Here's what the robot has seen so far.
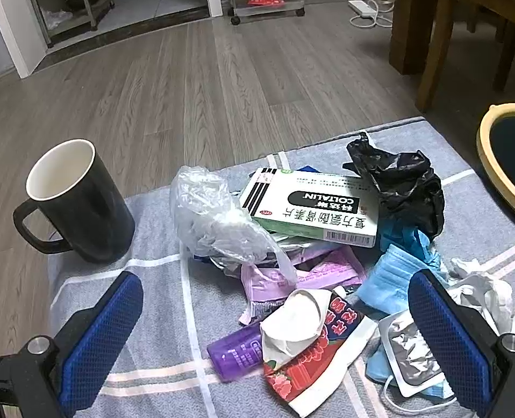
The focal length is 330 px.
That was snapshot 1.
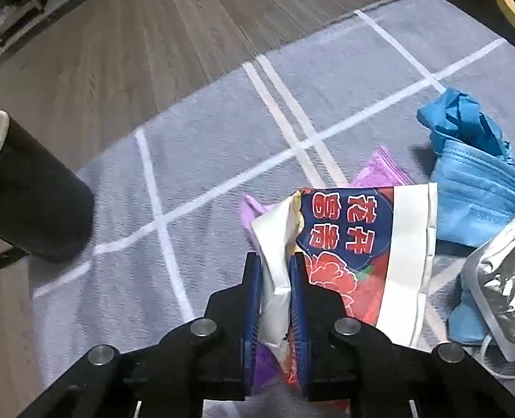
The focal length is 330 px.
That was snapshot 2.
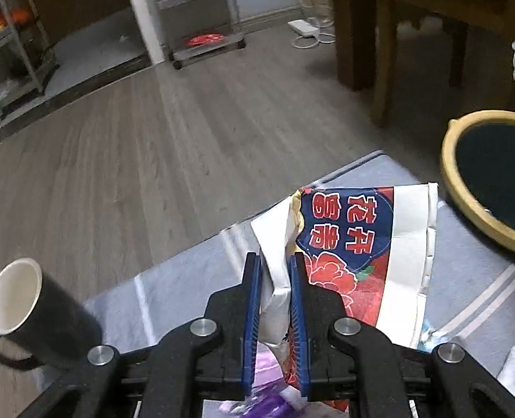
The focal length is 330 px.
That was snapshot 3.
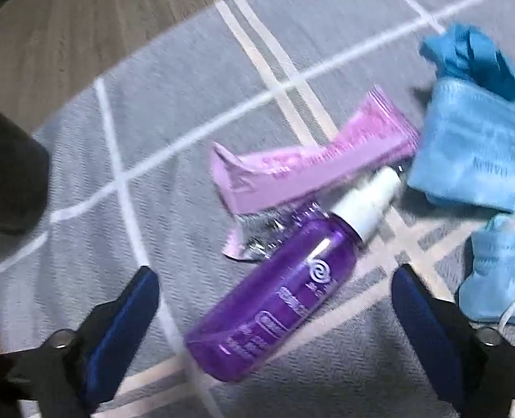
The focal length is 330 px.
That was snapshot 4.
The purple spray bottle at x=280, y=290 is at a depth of 13.5 cm.
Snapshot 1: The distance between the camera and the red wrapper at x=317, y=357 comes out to 23.2 cm.
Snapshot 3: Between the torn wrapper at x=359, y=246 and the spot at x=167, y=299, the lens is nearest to the torn wrapper at x=359, y=246.
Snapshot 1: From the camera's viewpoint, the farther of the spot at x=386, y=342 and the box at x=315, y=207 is the box at x=315, y=207.
